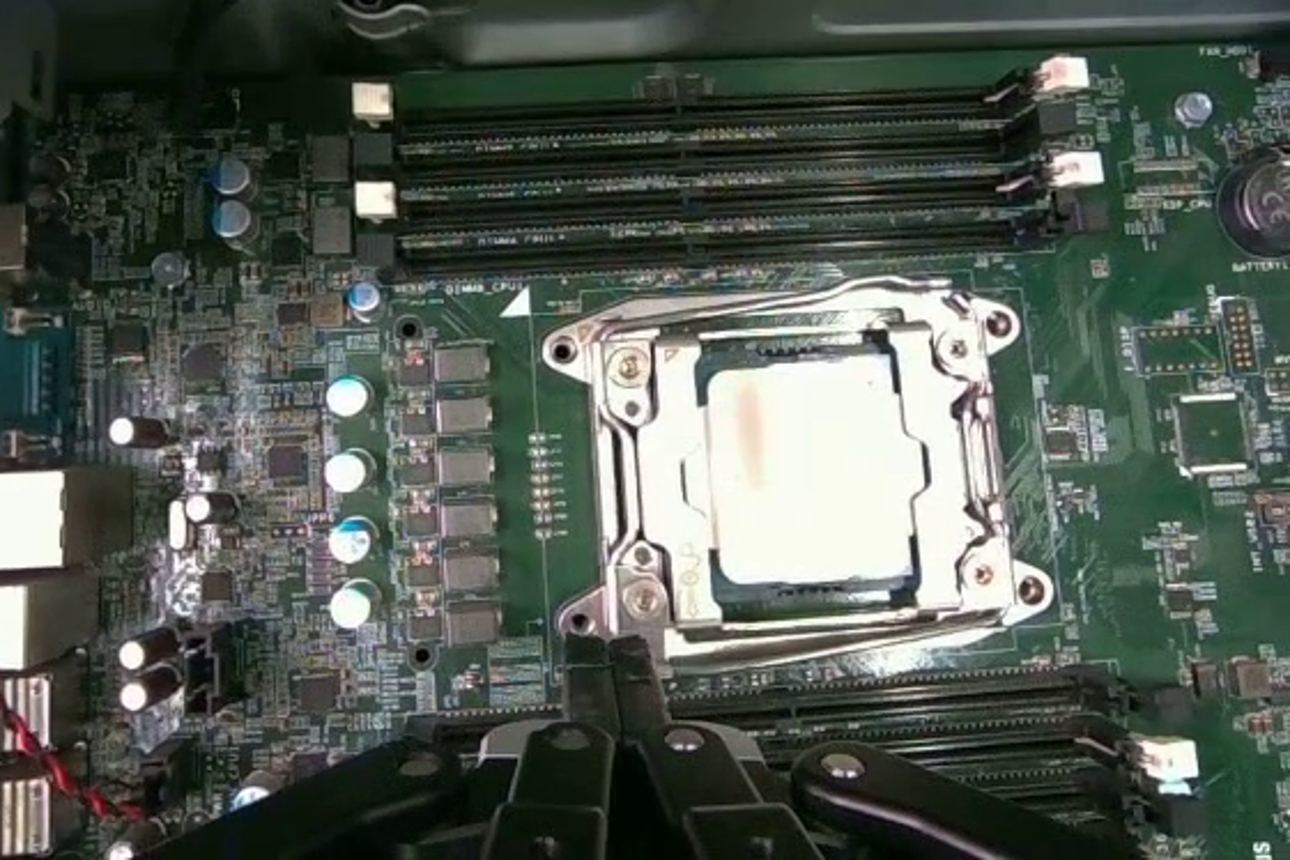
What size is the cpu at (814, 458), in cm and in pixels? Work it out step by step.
Physical span ~ 4.4 cm
Endpoints: (807, 360), (823, 583)
Span in the image = sqrt((823 - 807)**2 + (583 - 360)**2) = 224 px
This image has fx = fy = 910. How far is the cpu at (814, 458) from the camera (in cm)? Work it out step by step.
Depth = focal length * physical span / span in the image = 910 * 4.4 / 224 = 17.9 cm
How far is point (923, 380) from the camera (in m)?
0.19
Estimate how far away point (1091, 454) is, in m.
0.19
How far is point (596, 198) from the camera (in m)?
0.19
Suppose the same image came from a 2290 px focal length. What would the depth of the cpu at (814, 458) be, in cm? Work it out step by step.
Depth = focal length * physical span / span in the image = 2290 * 4.4 / 224 = 45.0 cm
